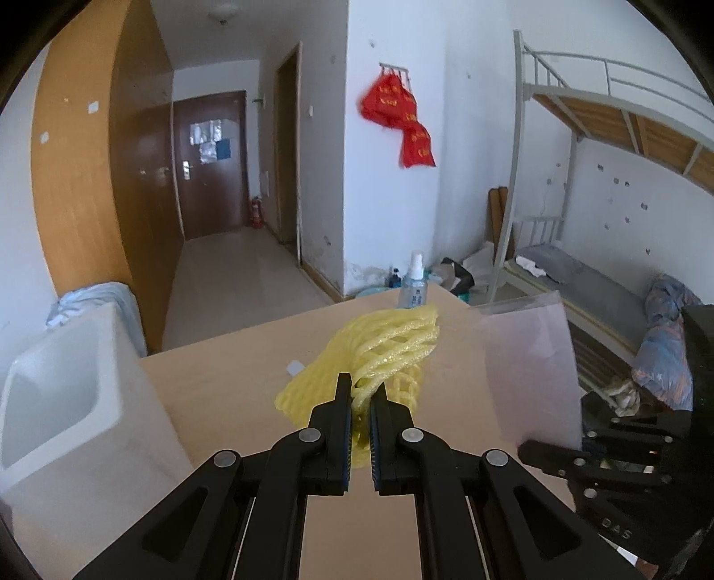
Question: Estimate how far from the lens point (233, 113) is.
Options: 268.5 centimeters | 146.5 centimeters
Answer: 268.5 centimeters

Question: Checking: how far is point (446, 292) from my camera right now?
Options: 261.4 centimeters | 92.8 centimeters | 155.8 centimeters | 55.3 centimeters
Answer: 55.3 centimeters

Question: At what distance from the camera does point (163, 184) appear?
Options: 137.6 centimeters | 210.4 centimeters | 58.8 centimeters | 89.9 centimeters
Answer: 210.4 centimeters

